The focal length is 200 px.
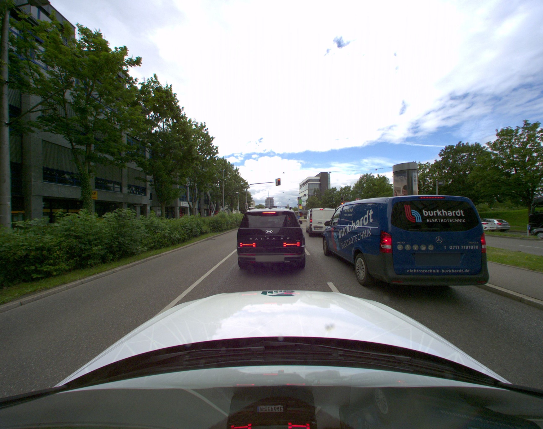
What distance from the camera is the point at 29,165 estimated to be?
12855 millimetres

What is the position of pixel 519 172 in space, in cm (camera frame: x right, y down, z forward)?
(2816, -468, 2343)

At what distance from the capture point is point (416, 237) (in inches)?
133

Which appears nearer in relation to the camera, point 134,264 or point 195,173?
point 134,264

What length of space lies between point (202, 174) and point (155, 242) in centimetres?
1863

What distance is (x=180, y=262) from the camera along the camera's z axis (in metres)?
7.10

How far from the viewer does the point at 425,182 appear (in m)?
34.4

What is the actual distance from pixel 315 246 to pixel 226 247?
4362mm

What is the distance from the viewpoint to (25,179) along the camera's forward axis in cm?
1290

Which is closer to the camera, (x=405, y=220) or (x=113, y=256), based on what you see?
(x=405, y=220)

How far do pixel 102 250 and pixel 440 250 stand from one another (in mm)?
8712

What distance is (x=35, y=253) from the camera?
477cm

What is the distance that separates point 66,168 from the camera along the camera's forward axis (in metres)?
15.1

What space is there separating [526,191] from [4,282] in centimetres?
3849

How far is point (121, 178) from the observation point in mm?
20381

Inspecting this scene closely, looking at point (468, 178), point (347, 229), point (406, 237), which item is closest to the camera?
point (406, 237)

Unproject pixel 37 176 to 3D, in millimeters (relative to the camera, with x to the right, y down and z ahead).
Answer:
(-15391, -2381, 13163)

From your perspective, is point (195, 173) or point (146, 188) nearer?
point (146, 188)

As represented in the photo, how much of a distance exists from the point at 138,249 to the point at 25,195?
11.6 m

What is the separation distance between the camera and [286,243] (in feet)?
16.7

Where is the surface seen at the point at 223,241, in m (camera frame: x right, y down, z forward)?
(-3.32, 1.74, 12.88)

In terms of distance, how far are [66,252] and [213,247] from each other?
5.53 m

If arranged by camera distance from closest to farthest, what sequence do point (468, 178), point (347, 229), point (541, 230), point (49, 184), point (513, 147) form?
point (347, 229)
point (49, 184)
point (541, 230)
point (513, 147)
point (468, 178)
